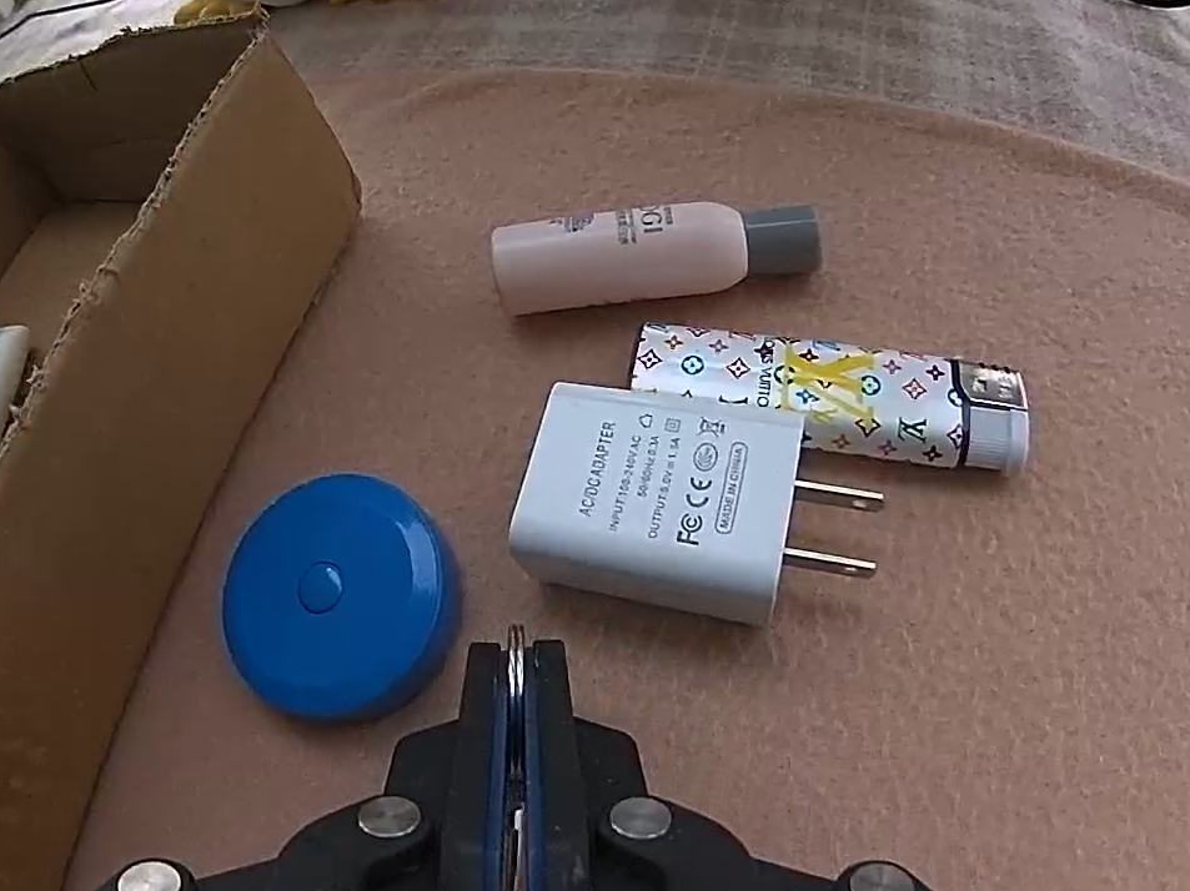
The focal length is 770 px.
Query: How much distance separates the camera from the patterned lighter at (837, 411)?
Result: approximately 13.6cm
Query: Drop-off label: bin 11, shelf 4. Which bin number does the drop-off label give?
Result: Bin 11
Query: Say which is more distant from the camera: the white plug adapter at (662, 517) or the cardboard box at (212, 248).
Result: the cardboard box
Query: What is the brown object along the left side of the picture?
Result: It is an open cardboard box.
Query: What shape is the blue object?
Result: The blue object is a round disc with a small circle in its centre.
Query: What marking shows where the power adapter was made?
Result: It is marked "MADE IN CHINA" inside a rounded outline.
